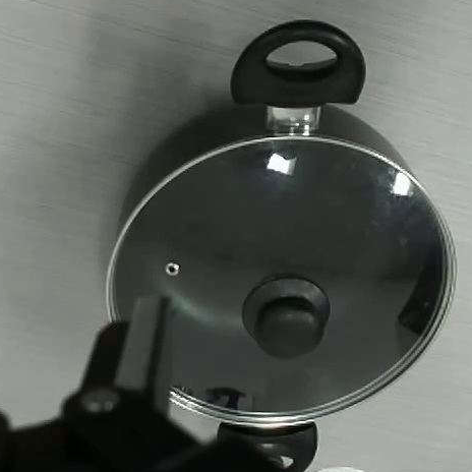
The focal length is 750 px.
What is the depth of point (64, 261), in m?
0.648
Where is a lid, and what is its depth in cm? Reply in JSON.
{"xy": [282, 246], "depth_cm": 52.0}
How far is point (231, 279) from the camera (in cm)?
53.6
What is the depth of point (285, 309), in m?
0.503
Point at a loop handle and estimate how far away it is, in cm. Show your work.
Position in the image: (262, 86)
Edge pixels: (236, 64), (364, 64)
Size in the image = 364 - 236 = 128 px
Actual size ~ 8.1 cm
Distance = focal length * actual size / size in the image = 750 * 8.1 / 128 = 47.5 cm
